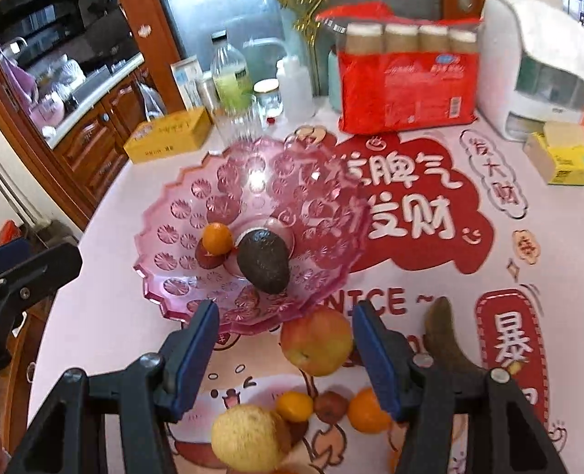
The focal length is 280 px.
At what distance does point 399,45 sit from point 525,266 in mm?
373

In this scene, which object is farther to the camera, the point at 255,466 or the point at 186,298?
the point at 186,298

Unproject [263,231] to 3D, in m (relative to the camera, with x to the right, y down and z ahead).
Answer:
(-0.031, -0.006, 0.306)

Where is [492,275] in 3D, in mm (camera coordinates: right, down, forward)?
(249, 49, 281)

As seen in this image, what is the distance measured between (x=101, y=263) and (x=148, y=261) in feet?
0.582

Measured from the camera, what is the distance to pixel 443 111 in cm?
42.7

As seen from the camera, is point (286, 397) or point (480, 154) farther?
point (480, 154)

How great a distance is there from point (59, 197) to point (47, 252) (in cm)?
126.3

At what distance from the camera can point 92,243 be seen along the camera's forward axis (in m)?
0.425

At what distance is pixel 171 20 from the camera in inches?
17.74

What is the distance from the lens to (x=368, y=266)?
32.2 cm

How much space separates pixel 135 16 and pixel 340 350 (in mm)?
733

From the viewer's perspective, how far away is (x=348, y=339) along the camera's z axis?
0.759 ft

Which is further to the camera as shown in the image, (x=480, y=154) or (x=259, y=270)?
(x=480, y=154)

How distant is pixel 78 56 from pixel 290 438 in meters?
2.458

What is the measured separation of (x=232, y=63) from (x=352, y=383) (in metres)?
0.558

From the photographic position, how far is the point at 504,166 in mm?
378

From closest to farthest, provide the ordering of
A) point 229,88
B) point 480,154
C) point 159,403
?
point 159,403
point 480,154
point 229,88

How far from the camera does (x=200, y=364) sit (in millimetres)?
85

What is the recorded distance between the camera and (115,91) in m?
1.247

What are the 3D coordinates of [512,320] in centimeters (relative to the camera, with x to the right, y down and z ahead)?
(26.0, 9.9, 24.4)

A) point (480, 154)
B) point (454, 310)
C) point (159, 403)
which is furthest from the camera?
point (480, 154)

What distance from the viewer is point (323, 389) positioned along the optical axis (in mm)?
249
